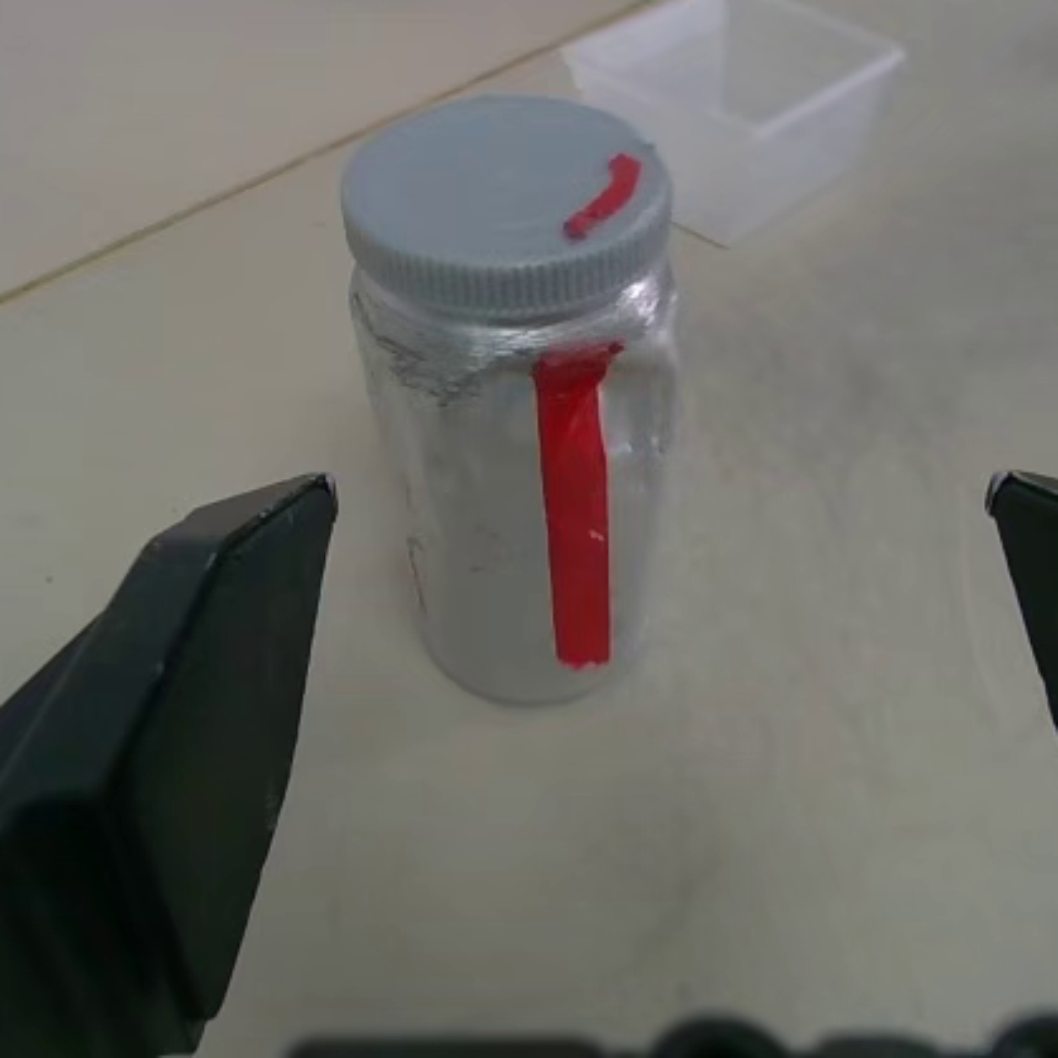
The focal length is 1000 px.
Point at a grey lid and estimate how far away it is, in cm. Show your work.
Location: (463, 193)
Endpoints: (342, 207), (670, 207)
Size in the image = 670 - 342 = 328 px
Physical size ≈ 4.4 cm
Distance = focal length × physical size / size in the image = 1000 × 4.4 / 328 = 13.4 cm
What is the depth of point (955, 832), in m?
0.179
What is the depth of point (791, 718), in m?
0.196
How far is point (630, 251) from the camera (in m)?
0.129
